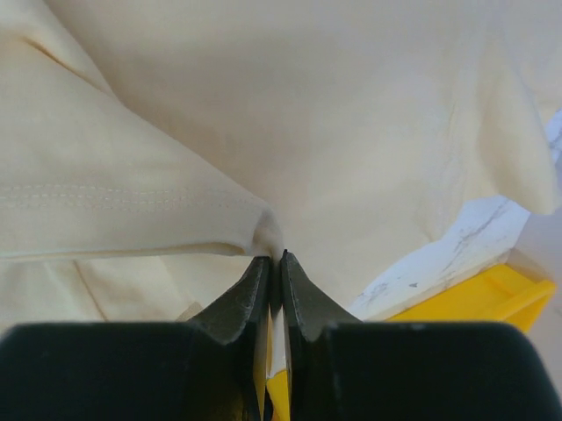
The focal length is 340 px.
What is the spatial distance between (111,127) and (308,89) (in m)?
0.103

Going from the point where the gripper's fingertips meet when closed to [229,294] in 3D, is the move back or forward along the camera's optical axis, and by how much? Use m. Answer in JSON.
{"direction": "back", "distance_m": 0.053}

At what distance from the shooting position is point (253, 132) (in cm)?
19.0

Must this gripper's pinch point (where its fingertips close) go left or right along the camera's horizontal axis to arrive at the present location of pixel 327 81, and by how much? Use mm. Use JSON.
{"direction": "right", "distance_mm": 29}

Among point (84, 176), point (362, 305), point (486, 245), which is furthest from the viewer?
point (486, 245)

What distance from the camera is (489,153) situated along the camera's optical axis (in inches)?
11.07

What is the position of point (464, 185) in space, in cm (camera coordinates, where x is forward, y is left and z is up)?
(31.2, -16.9, 2.4)

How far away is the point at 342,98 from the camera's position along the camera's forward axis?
20.4 cm

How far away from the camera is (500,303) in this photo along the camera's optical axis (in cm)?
38.8

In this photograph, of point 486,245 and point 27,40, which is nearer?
point 27,40

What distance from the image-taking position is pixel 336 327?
3.4cm

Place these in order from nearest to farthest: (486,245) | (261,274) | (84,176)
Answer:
1. (261,274)
2. (84,176)
3. (486,245)

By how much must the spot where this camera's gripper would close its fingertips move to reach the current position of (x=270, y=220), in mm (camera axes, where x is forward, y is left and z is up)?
(13, 3, 16)

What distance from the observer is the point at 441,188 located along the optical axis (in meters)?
0.298

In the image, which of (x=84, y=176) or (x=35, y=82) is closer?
(x=35, y=82)

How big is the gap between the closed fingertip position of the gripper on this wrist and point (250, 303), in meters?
0.061

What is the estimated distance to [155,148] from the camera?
0.498ft

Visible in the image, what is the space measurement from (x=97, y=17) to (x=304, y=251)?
191 millimetres

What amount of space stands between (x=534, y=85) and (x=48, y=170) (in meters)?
0.348

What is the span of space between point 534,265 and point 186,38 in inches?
18.89

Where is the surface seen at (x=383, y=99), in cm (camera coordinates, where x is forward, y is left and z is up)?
(21.8, -6.6, 7.1)

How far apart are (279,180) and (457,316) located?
294mm

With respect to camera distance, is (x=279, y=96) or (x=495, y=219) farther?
(x=495, y=219)

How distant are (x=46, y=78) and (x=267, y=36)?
97 millimetres

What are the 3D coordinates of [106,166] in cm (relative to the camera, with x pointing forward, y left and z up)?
(15.3, 7.7, 2.0)

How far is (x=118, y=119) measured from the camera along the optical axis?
0.475 feet

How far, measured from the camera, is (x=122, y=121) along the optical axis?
145mm
